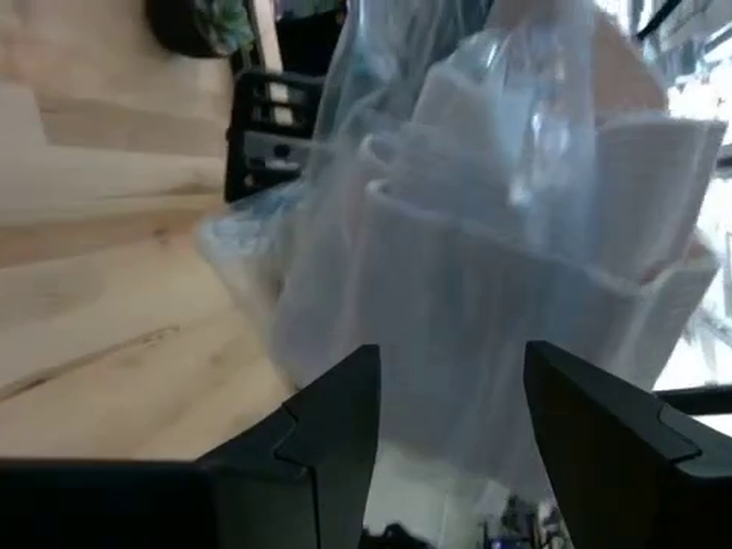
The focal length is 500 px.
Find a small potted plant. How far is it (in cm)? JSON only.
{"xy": [202, 28], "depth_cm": 51.6}
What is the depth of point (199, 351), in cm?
54.3
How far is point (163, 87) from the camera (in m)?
0.540
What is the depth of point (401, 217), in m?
0.123
